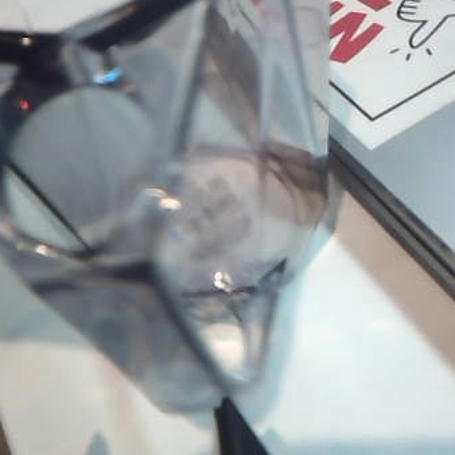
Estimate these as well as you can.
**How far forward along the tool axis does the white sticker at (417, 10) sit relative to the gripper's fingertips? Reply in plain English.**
The white sticker at (417, 10) lies ahead of the gripper tips, along the gripper axis, by 4.6 inches.

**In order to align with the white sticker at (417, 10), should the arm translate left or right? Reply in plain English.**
Aligning the TCP with the white sticker at (417, 10) requires a shift to the right.

